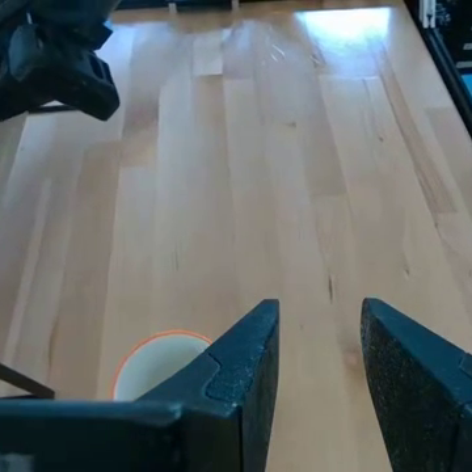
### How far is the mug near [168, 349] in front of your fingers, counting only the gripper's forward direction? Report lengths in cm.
18.1

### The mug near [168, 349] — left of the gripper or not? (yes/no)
yes

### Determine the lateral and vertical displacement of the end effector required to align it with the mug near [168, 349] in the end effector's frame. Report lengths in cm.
left 9.6; down 13.4

